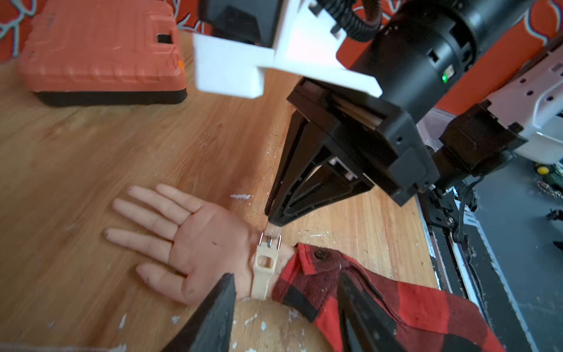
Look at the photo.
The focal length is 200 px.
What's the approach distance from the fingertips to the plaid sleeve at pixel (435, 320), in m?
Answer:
~0.048 m
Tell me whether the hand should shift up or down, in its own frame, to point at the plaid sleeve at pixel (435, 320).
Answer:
down
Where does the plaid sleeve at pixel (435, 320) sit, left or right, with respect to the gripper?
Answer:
right
